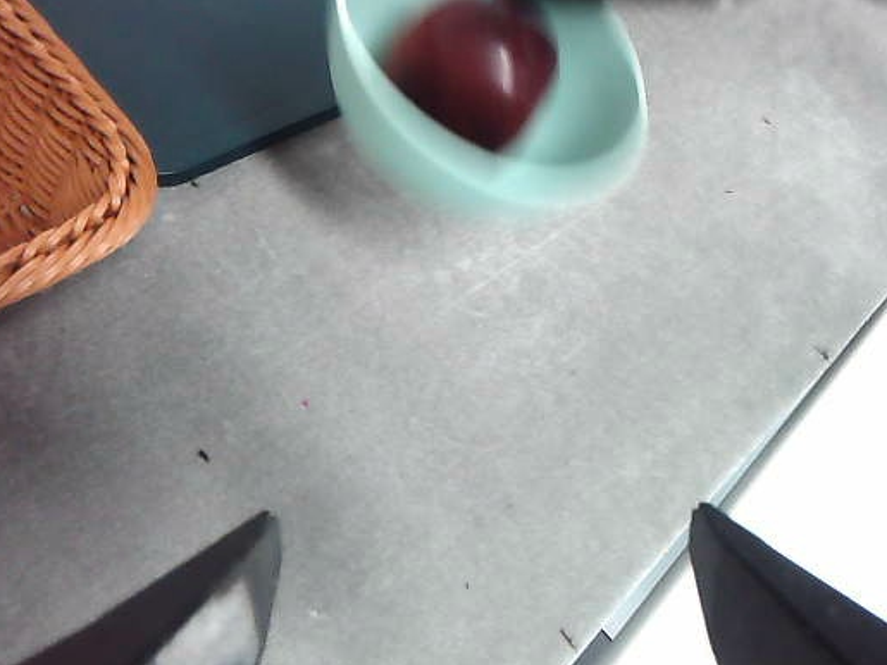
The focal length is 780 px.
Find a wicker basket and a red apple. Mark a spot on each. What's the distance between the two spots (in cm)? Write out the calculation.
Wicker basket: at (40, 178), depth ≈ 29.2 cm
Red apple: at (472, 61), depth ≈ 30.9 cm
Gap in the image plane ≈ 16.8 cm
Depth gap = 30.9 − 29.2 = 1.7 cm
Total distance = √(gap in the image plane² + depth gap²) = √(16.8² + 1.7²) = 16.9 cm
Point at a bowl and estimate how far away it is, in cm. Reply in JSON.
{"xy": [576, 150], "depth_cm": 34.0}
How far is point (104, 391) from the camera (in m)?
0.293
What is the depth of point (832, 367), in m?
0.432
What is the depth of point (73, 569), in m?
0.267
